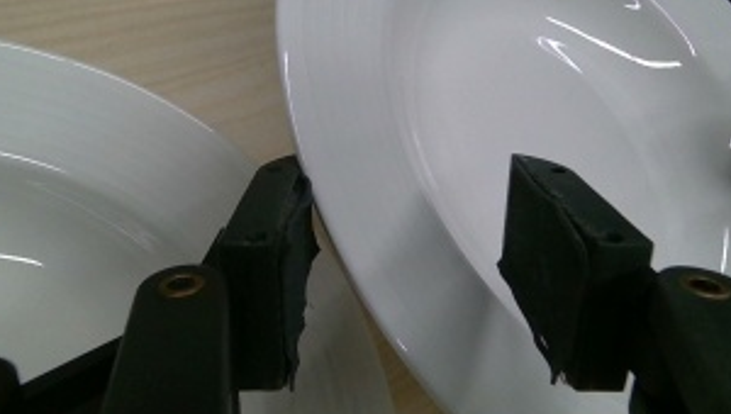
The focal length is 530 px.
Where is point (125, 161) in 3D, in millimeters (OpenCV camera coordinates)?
(-63, -12, 139)

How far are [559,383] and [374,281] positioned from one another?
0.129ft

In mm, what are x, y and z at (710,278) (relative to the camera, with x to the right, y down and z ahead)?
(46, 9, 70)

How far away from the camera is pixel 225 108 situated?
203 millimetres

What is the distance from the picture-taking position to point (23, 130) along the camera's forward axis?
131 mm

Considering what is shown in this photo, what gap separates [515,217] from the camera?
3.82 inches

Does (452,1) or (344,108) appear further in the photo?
(452,1)

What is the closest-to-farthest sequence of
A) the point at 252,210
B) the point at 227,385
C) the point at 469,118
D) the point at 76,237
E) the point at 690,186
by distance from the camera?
1. the point at 227,385
2. the point at 252,210
3. the point at 76,237
4. the point at 469,118
5. the point at 690,186

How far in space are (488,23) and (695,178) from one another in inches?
3.89

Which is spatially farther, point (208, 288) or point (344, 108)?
point (344, 108)

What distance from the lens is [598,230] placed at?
7.4 centimetres

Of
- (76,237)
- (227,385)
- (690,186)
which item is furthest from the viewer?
(690,186)

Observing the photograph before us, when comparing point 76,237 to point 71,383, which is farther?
point 76,237

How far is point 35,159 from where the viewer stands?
0.432 feet

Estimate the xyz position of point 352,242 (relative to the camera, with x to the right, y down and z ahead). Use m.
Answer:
(-0.002, 0.006, 0.091)

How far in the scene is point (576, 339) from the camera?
7.7 centimetres

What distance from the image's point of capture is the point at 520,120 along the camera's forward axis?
0.173 m

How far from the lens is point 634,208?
0.615 ft

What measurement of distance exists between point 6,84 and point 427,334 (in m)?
0.121

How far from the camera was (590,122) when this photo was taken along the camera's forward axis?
0.190m

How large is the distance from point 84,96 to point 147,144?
0.020 m

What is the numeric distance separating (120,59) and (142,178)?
0.078 meters

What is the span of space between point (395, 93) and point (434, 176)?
31 millimetres
